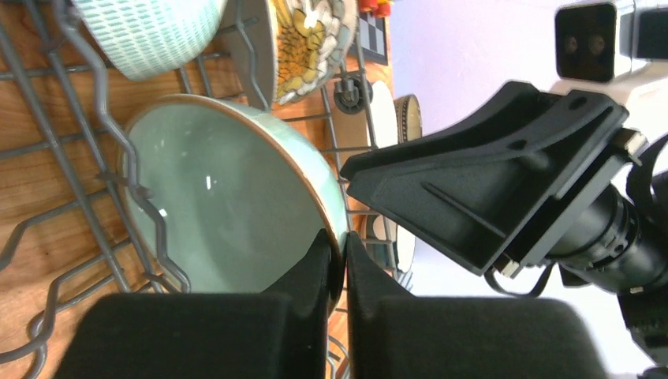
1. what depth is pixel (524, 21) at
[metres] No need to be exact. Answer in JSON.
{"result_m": 0.60}
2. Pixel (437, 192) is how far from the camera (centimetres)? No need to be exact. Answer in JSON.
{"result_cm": 16}
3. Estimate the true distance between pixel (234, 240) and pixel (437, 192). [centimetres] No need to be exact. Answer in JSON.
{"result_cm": 11}
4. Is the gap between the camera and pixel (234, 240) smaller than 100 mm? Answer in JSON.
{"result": false}
